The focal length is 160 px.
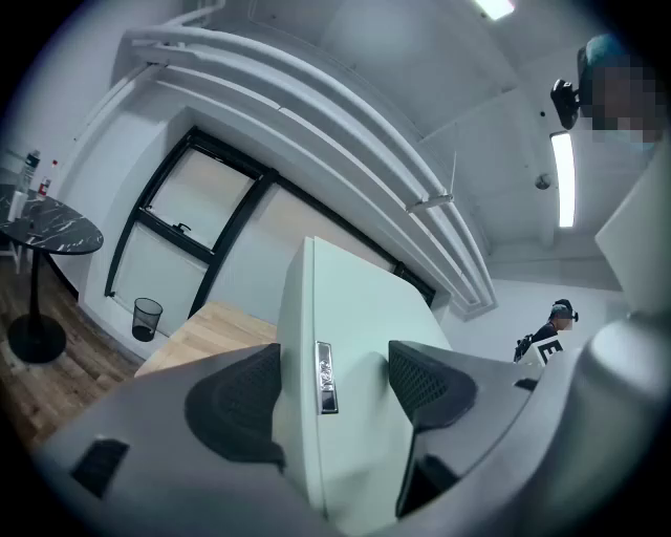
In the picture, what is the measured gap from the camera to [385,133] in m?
0.682

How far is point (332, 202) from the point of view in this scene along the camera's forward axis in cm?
127.0

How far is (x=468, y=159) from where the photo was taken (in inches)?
49.20

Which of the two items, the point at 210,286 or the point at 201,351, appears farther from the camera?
the point at 210,286

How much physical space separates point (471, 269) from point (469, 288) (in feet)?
2.009

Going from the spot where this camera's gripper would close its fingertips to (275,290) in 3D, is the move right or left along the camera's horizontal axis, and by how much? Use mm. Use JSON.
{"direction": "left", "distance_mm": 508}

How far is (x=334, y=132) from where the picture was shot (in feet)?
2.615

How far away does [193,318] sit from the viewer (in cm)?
46.8

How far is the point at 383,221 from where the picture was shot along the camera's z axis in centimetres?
129.8

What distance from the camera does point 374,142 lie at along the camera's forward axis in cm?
85.4

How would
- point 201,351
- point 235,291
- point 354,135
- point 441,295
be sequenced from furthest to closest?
point 441,295
point 235,291
point 354,135
point 201,351

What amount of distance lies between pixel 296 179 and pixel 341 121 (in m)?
0.574

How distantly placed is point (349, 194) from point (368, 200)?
18.5 cm

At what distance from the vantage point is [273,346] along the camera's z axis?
0.080 m

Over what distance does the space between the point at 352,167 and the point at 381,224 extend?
1.700ft

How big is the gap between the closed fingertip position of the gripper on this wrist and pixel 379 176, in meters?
1.170

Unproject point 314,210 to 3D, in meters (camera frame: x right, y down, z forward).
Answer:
(-0.194, -0.522, 1.363)

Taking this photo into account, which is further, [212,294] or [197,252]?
[212,294]

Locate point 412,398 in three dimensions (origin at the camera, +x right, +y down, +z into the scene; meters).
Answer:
(0.039, 0.065, 0.062)

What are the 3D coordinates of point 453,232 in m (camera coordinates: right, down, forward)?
(1.088, -0.335, 1.251)

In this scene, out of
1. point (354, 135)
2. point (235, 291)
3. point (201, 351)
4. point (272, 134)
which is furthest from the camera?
point (235, 291)

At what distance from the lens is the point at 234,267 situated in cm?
112.0

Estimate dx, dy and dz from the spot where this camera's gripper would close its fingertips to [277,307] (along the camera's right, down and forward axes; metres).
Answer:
(-0.499, 0.278, 1.158)

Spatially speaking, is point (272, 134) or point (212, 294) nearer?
point (272, 134)

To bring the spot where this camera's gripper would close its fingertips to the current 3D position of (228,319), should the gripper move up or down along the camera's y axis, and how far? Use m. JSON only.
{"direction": "down", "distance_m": 0.183}

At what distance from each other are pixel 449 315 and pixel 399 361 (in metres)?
2.501

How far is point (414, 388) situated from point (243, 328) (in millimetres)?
770
